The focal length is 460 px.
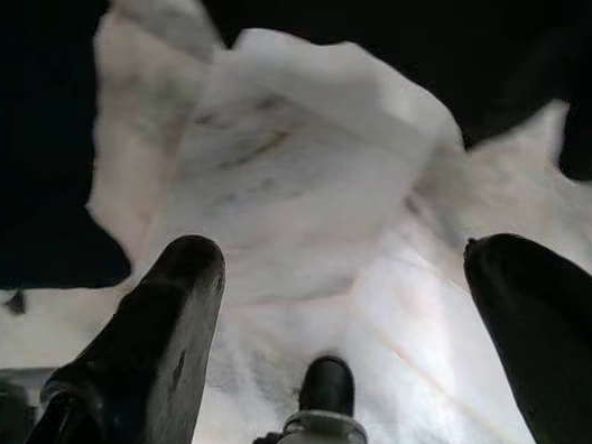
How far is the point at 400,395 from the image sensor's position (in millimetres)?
594

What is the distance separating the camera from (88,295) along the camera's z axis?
25.27 inches

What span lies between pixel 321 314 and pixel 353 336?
0.052 m

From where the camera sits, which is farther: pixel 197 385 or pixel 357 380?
pixel 357 380

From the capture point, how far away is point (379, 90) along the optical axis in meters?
0.633

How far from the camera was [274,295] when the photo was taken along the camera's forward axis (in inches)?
24.34

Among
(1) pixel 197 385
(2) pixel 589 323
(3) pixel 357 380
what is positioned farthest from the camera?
(3) pixel 357 380

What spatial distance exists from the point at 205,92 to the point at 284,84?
0.382ft

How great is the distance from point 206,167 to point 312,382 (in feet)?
1.079

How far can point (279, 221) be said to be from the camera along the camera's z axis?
2.061 feet

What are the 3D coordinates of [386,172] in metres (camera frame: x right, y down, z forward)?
(0.123, -0.068, 0.623)

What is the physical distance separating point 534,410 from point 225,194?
0.579 metres

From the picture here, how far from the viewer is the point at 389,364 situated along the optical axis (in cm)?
59.9

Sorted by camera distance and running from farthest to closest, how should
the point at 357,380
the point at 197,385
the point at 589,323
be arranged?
the point at 357,380
the point at 197,385
the point at 589,323

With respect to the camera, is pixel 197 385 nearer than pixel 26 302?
Yes

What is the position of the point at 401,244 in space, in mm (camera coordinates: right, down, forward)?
(142, 31, 613)

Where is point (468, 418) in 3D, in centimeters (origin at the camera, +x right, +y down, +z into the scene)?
(21.9, 25.1, 58.5)

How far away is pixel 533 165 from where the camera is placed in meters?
0.609

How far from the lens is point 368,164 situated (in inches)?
24.64

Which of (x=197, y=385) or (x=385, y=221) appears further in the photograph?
(x=385, y=221)

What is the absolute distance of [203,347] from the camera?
98mm

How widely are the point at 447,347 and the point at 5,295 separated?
62.5 cm

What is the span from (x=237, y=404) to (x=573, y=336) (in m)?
0.601
